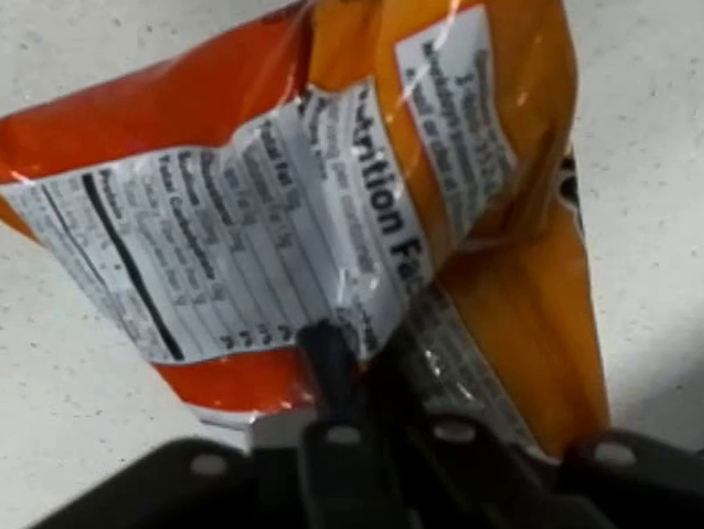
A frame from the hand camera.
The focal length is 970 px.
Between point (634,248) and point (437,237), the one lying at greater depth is point (634,248).
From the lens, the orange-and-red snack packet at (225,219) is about 6.0 inches away.
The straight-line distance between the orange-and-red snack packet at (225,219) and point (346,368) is 1.2 inches.
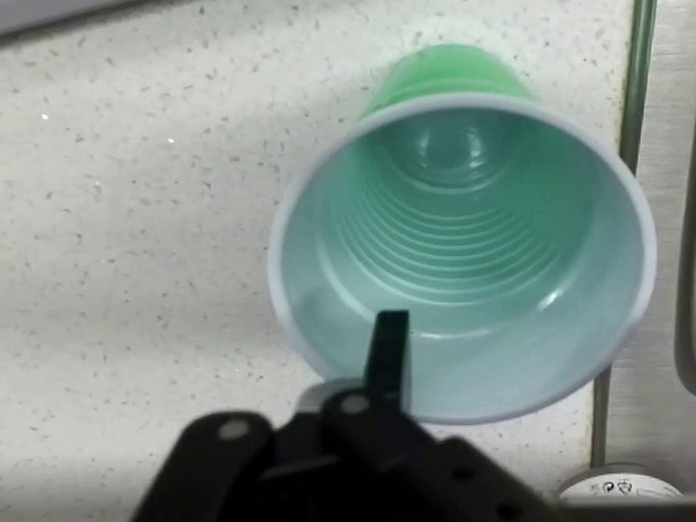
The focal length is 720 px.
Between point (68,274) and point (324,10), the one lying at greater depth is point (68,274).
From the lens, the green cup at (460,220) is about 9.8 inches away.
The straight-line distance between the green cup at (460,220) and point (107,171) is 5.7 inches.
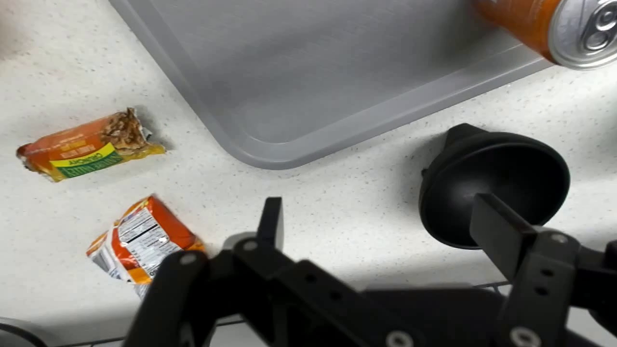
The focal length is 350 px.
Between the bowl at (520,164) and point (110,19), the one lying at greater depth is the bowl at (520,164).
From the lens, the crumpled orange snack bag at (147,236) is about 14.6 inches away.
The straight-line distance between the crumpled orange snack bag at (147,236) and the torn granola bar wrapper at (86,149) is 4.3 inches.
